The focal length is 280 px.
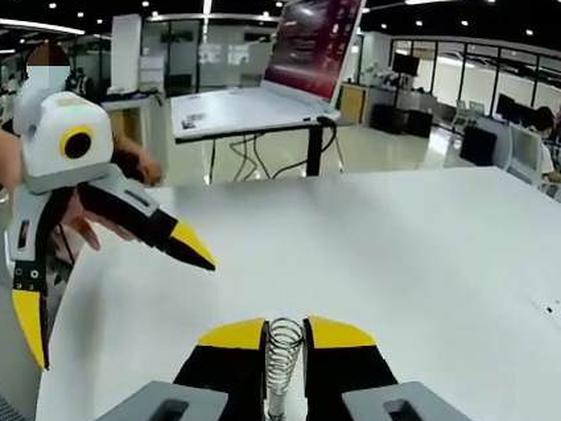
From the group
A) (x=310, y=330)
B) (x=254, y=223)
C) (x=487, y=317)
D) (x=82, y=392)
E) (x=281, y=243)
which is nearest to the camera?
(x=310, y=330)

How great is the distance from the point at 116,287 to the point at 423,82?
658.3 cm

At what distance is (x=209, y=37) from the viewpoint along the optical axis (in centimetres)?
481.7

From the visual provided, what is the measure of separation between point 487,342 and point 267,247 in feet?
0.994

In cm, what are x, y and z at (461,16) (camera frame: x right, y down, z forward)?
(361.1, -376.2, 364.4)

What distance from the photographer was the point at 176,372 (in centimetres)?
19.7

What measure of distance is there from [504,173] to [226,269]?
3.379 ft

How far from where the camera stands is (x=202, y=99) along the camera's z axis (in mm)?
548

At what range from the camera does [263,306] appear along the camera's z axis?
276 mm

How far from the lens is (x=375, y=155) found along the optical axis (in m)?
3.437

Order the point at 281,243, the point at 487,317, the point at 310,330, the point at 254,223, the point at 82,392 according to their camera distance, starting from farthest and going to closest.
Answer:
the point at 254,223 → the point at 281,243 → the point at 487,317 → the point at 82,392 → the point at 310,330

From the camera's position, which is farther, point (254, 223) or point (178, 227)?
point (254, 223)

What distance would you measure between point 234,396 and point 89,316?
0.854 feet

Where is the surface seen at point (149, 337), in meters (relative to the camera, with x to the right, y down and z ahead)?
(-0.122, 0.121, 0.225)

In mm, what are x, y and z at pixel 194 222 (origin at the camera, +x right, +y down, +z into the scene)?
(-130, 19, 412)

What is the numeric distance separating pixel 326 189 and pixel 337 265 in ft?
0.759

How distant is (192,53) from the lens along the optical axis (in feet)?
16.049

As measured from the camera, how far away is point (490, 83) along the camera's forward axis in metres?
3.967

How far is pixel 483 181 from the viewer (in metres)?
0.675

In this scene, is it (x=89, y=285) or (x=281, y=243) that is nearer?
(x=89, y=285)

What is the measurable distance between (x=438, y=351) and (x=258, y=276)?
21.7cm

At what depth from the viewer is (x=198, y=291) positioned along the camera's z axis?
28.8 centimetres
